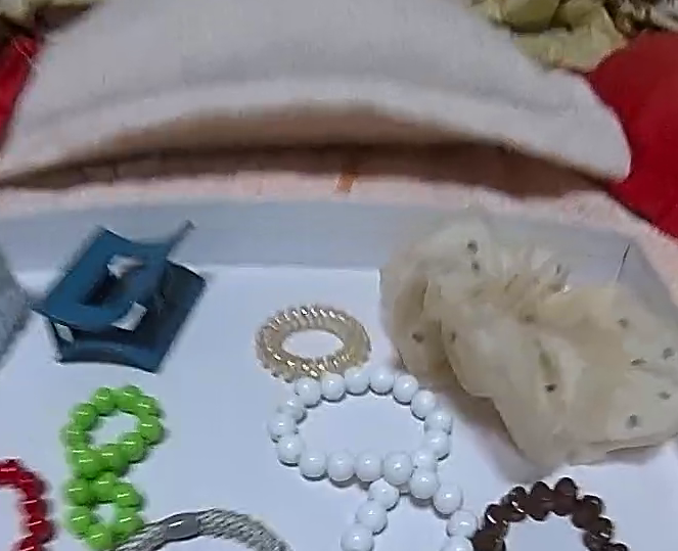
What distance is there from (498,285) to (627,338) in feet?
0.182

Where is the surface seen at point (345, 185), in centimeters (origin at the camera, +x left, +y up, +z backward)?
(-0.5, 5.3, -36.9)

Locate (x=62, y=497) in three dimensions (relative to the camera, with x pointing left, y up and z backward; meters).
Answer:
(0.090, -0.071, -0.183)

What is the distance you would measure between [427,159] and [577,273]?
0.137 m

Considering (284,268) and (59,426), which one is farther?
(284,268)

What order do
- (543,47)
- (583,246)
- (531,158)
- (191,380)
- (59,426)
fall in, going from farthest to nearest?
(543,47)
(531,158)
(583,246)
(191,380)
(59,426)

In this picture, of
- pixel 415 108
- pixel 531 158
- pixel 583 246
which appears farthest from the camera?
pixel 531 158

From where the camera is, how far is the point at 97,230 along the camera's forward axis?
0.270m

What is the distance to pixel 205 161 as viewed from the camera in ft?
1.304

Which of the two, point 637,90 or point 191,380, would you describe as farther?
point 637,90

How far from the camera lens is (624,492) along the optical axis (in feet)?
0.641

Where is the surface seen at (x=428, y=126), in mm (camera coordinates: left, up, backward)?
(-51, 84, -342)

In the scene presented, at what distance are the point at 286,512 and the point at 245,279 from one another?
0.413 feet

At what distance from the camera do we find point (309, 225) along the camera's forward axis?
0.298 meters

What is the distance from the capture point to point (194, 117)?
1.133 ft

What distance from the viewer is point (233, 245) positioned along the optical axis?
0.302 metres

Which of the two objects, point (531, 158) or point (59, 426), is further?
point (531, 158)

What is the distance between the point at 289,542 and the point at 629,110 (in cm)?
38.0

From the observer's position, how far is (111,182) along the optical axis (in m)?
0.383

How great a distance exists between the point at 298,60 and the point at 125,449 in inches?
9.59

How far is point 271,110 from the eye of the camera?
34.3 centimetres

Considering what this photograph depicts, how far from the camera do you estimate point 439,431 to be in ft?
0.690

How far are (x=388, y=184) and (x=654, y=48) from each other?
29.6 centimetres
